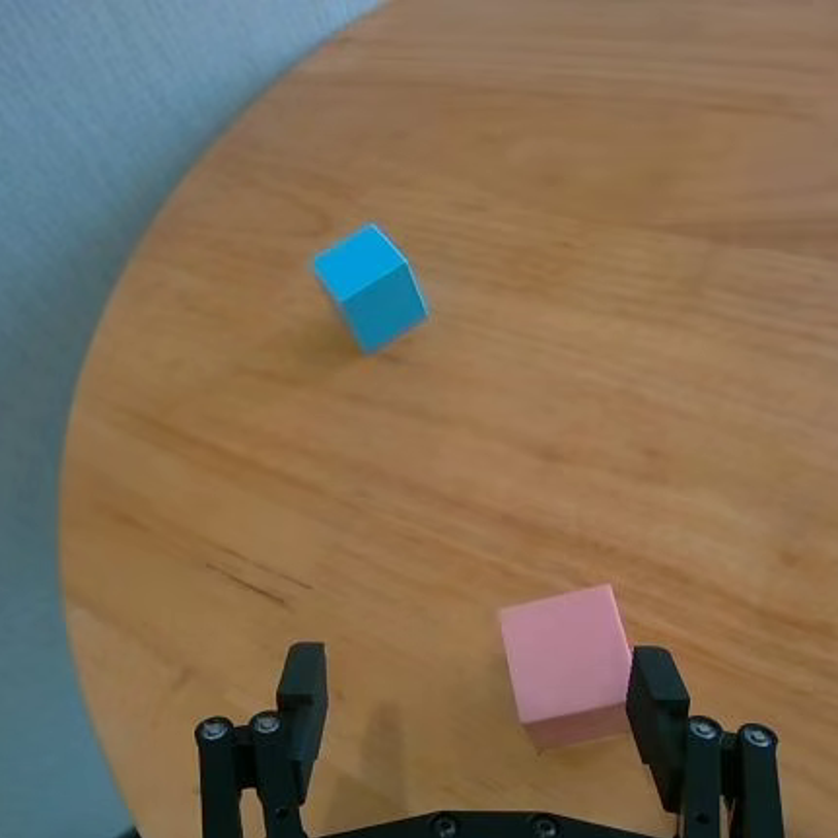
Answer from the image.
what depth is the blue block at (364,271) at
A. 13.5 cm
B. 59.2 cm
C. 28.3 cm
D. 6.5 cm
C. 28.3 cm
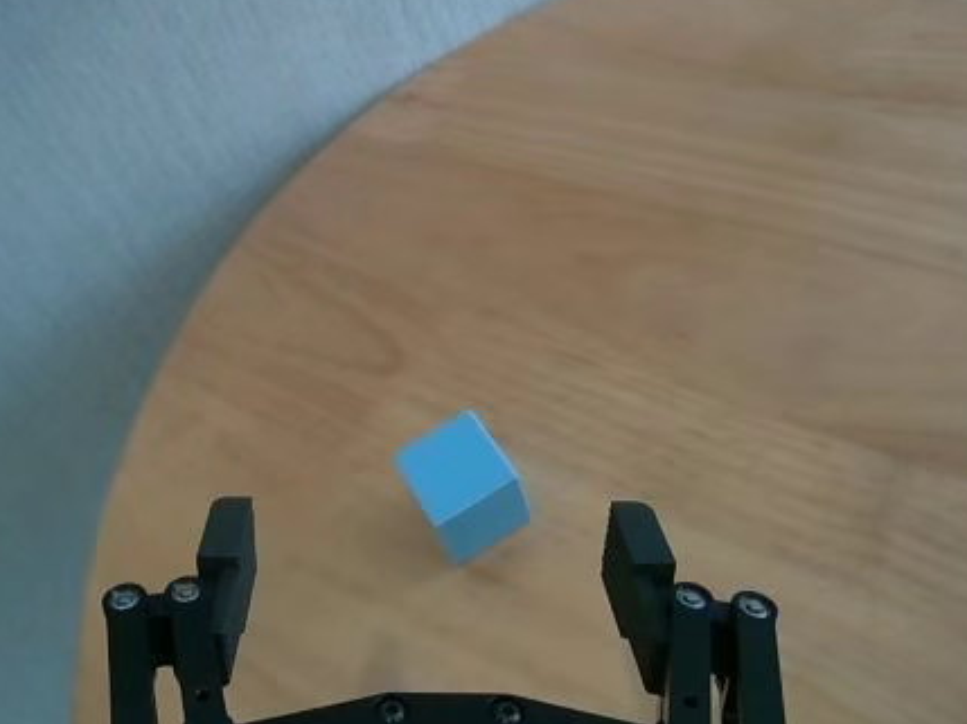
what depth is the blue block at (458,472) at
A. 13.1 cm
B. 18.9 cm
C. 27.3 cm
C. 27.3 cm
